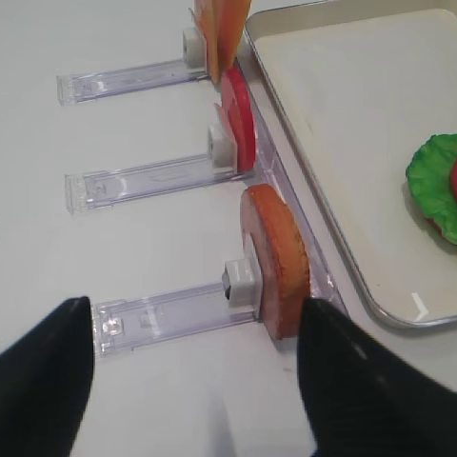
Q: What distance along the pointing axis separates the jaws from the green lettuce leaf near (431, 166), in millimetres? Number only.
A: 253
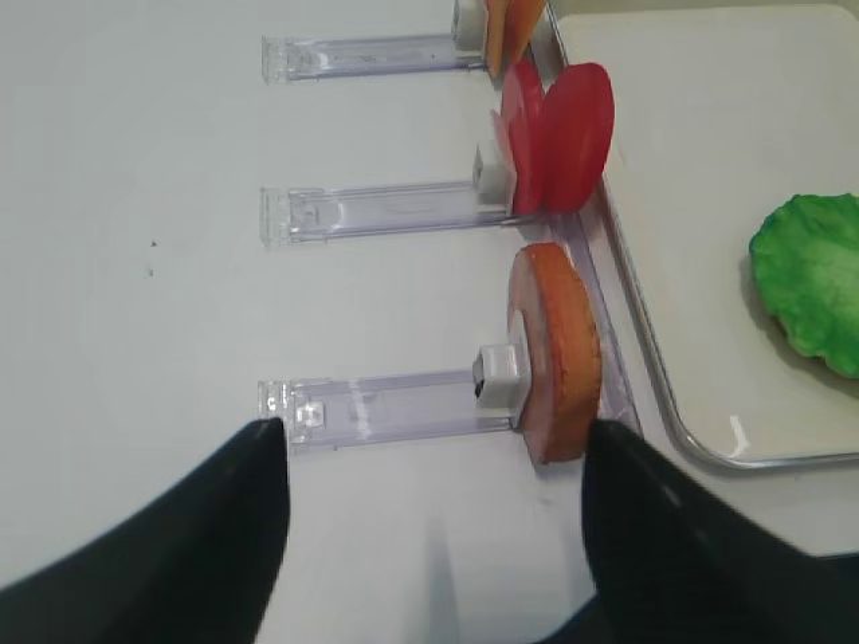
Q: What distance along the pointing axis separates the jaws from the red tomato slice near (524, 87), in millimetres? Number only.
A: 252
